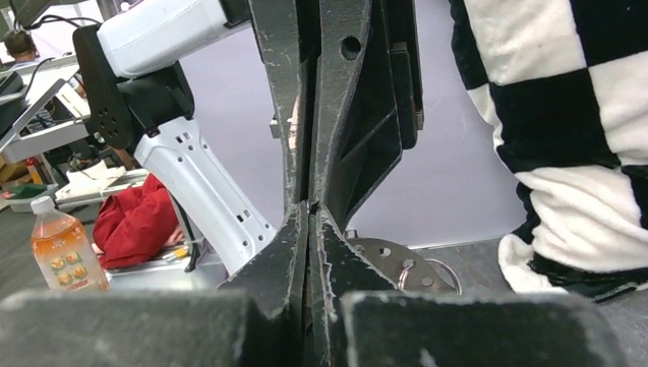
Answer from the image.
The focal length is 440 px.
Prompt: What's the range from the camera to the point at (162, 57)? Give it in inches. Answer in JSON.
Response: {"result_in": 15.2}

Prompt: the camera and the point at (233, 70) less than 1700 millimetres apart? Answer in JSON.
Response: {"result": true}

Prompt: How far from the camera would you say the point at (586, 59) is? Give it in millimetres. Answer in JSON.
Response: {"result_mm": 447}

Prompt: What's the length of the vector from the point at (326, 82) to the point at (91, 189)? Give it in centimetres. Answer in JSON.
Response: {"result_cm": 125.9}

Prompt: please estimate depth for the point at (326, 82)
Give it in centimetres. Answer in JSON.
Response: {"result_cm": 16.5}

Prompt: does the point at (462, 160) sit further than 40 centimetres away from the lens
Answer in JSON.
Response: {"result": true}

